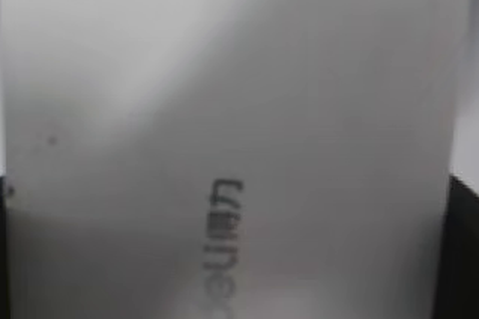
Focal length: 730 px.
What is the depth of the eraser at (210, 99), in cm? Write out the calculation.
True span: about 6.1 cm
Edges: (5, 99), (455, 99)
Span in the image = 455 - 5 = 450 px
Depth = focal length * true span / span in the image = 730 * 6.1 / 450 = 9.9 cm
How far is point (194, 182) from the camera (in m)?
0.102
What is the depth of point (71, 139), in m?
0.100
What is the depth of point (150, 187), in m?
0.102
